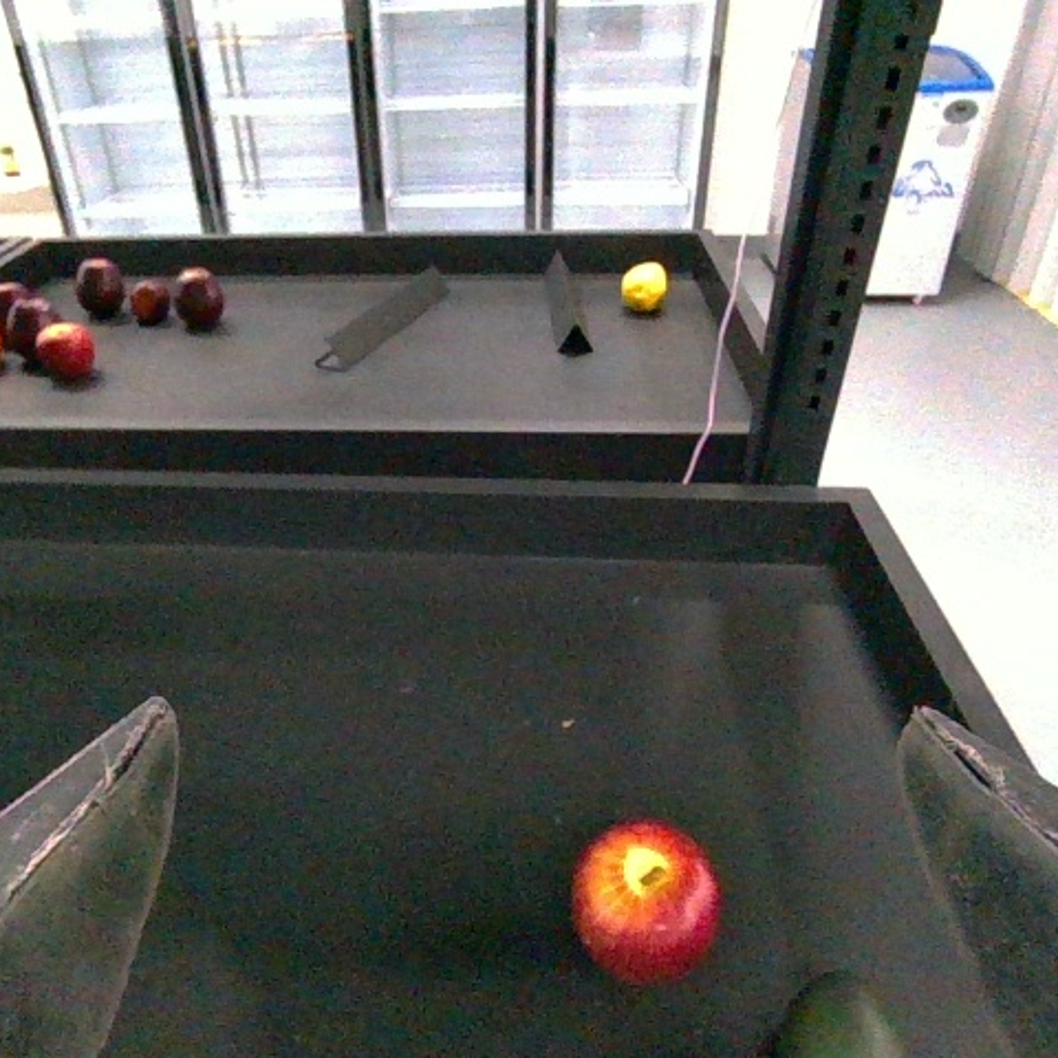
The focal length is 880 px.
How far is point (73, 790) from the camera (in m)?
0.081
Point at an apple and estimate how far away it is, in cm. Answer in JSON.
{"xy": [646, 900], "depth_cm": 45.7}
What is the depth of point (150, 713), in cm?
9.2
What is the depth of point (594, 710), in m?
0.657
